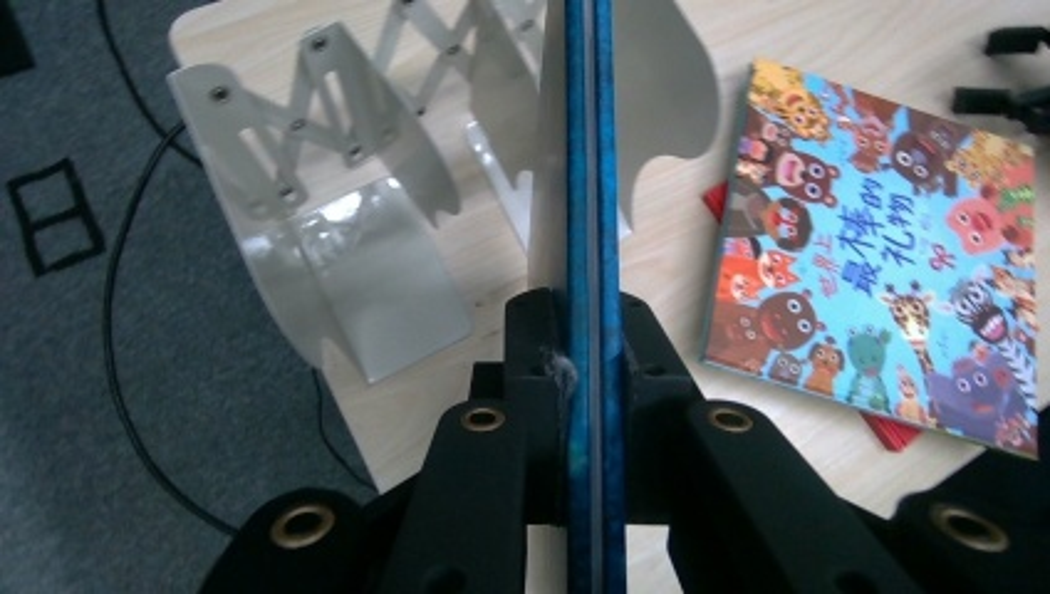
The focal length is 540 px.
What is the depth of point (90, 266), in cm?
96.8
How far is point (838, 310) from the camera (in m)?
0.397
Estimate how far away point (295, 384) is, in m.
0.970
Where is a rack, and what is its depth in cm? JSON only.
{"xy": [360, 236], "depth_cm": 39.8}
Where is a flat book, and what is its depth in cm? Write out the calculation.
Location: (880, 248)
Edge pixels: (727, 212), (1037, 298)
Apparent size = √((1037 − 727)² + (298 − 212)²) = 322 px
Physical size ≈ 26.0 cm
Depth = focal length × physical size / apparent size = 540 × 26.0 / 322 = 43.6 cm
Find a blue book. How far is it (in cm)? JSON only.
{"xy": [588, 248], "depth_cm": 8.6}
